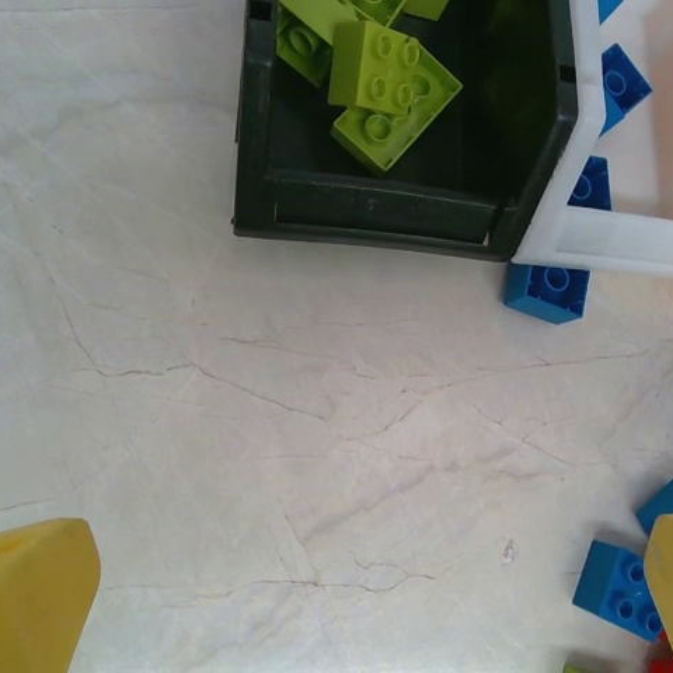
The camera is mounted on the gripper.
### If the green brick located at (x=376, y=59) were slid straight toward the blue lego located at (x=613, y=588), would it move left or right across the image?
Right.

### If detections are sorted by top-left-origin y in ascending order, which comes first, the green brick located at (x=376, y=59) or the blue lego located at (x=613, y=588)?
The green brick.

### Approaching the lime green lego located at (x=376, y=139) to sweep it apart from the blue lego located at (x=613, y=588): come at it from the left or right, in camera terms?
Right.

### Suppose the wrist-camera picture is spun 180 degrees. Of the green brick located at (x=376, y=59) or the blue lego located at (x=613, y=588), which ends up closer to the image's top?
The blue lego.

